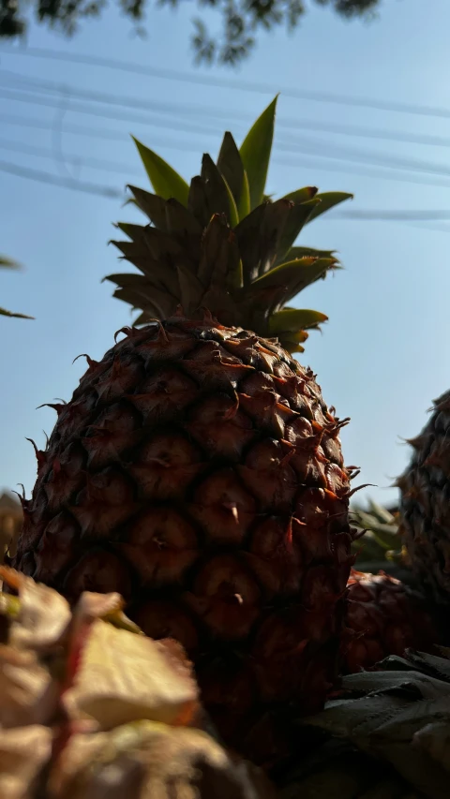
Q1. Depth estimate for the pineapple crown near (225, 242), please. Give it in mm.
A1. Around 348 millimeters

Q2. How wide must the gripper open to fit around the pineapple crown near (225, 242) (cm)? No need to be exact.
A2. Around 9 centimeters

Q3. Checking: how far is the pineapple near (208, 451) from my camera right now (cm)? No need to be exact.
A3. Around 28 centimeters

